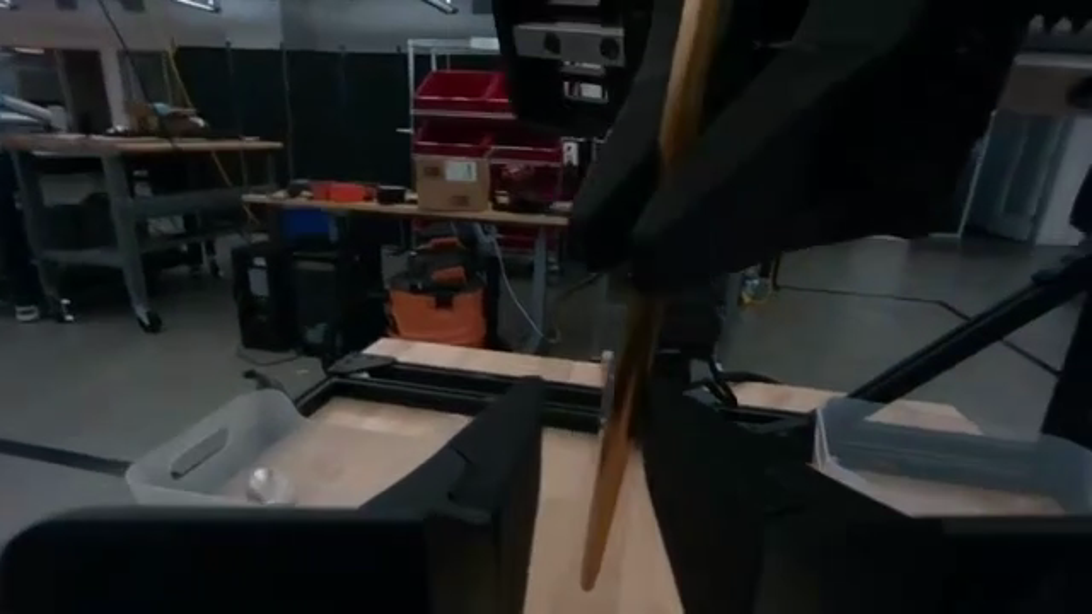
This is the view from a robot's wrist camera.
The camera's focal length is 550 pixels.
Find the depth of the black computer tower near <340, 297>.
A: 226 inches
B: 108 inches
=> B
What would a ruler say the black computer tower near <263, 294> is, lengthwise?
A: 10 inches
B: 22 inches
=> B
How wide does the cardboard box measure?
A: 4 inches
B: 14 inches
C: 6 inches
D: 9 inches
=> B
